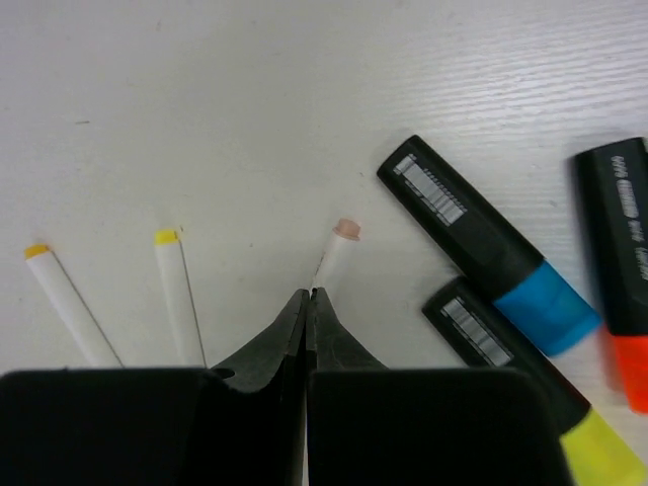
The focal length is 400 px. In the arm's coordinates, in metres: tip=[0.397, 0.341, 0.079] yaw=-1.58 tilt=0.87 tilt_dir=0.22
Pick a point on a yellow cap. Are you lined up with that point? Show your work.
Yellow cap: pixel (601, 460)
Going straight down, the gripper lands at: (338, 283)
Error right in the image ≈ 0.109 m
Error up in the image ≈ -0.067 m
Image right, in the arm's axes = (cos(yaw), sin(yaw)) = (cos(-1.58), sin(-1.58)) = (-0.009, -1.000)
Image up, in the arm's axes = (-sin(yaw), cos(yaw)) = (1.000, -0.009)
Move = error right * image right + error up * image up = 0.109 * (-0.009, -1.000) + (-0.067) * (1.000, -0.009) = (-0.068, -0.108) m
Target = tip + move = (0.397, 0.341) + (-0.068, -0.108) = (0.329, 0.233) m
Distance to move = sqrt((-0.068)^2 + (-0.108)^2) = 0.128 m
Lined up (within 0.02 m)? 0.128 >= 0.02, so no
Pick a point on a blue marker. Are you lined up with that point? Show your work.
Blue marker: pixel (496, 257)
Going straight down, the gripper lands at: (338, 283)
Error right in the image ≈ 0.068 m
Error up in the image ≈ 0.014 m
Image right, in the arm's axes = (cos(yaw), sin(yaw)) = (cos(-1.58), sin(-1.58)) = (-0.009, -1.000)
Image up, in the arm's axes = (-sin(yaw), cos(yaw)) = (1.000, -0.009)
Move = error right * image right + error up * image up = 0.068 * (-0.009, -1.000) + 0.014 * (1.000, -0.009) = (0.013, -0.068) m
Target = tip + move = (0.397, 0.341) + (0.013, -0.068) = (0.410, 0.273) m
Distance to move = sqrt(0.013^2 + (-0.068)^2) = 0.069 m
Lined up (within 0.02 m)? 0.069 >= 0.02, so no
